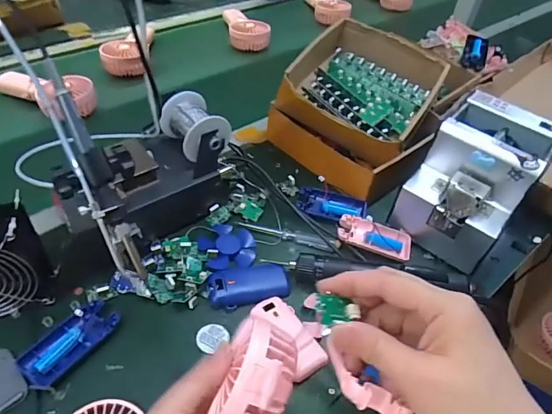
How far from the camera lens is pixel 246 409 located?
277 mm

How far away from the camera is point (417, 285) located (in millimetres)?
257

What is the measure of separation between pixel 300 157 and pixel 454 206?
0.24 m

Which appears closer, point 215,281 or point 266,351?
point 266,351

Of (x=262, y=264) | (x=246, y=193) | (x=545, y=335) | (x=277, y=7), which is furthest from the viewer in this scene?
(x=277, y=7)

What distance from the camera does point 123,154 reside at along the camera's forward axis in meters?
0.38

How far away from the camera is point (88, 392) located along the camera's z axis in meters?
0.41

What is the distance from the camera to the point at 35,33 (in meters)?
0.83

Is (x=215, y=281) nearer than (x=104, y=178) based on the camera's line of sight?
No

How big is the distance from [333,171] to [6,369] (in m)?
0.44

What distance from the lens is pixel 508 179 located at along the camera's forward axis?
0.49 metres

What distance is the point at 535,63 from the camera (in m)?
0.90

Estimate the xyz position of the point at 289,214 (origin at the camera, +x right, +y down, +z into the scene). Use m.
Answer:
(0.018, 0.010, 0.577)

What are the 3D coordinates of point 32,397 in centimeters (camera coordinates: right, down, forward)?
(-22.8, 17.8, 39.5)

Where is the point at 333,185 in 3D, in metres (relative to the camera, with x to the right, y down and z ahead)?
(0.081, -0.031, 0.603)

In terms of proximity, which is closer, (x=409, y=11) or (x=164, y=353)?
(x=164, y=353)

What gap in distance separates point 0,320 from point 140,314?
140mm

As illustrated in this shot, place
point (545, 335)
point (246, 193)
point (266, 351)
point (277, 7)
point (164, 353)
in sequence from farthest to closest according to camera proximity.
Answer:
point (277, 7), point (545, 335), point (246, 193), point (164, 353), point (266, 351)

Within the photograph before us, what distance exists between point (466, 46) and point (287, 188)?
0.47m

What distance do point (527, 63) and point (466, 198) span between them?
1.764 ft

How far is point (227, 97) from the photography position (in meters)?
0.86

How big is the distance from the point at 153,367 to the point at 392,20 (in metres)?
1.07

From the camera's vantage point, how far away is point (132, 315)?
46.0 cm
